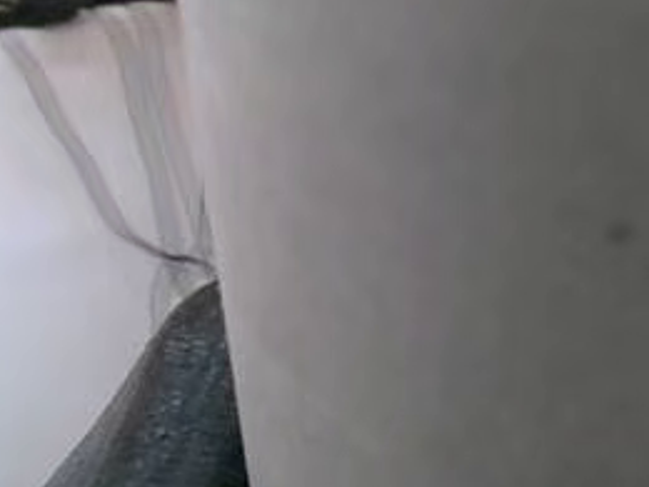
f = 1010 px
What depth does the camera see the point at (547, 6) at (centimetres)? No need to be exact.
about 5 cm

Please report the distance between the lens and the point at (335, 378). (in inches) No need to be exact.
about 2 in

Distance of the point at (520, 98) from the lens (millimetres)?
about 50 mm

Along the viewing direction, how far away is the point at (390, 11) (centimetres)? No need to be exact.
about 5 cm

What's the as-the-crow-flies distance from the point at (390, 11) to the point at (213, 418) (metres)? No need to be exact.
about 0.03 m

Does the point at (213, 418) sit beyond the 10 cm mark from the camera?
nope

